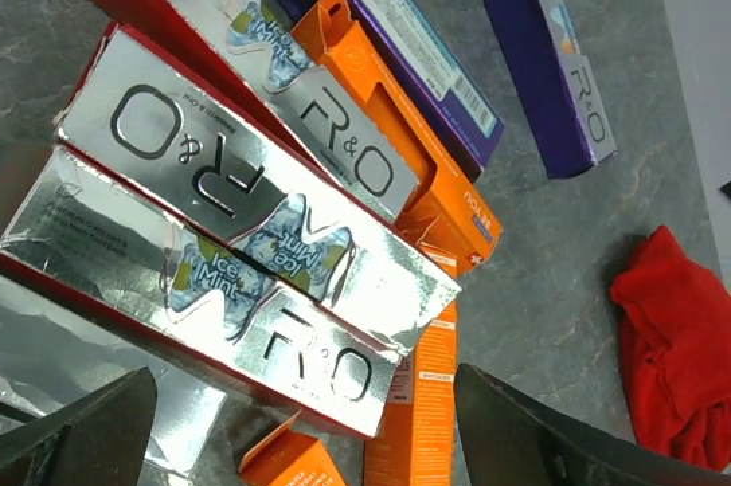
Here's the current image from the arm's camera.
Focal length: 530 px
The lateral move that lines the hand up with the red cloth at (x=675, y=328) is 326 millimeters to the right.
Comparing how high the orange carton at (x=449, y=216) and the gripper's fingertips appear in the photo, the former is higher.
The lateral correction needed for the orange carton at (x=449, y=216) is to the right.
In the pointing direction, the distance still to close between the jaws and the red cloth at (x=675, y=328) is 202 millimeters.
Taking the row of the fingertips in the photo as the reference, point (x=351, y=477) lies below it.
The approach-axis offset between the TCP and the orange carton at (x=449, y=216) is 168 millimeters.
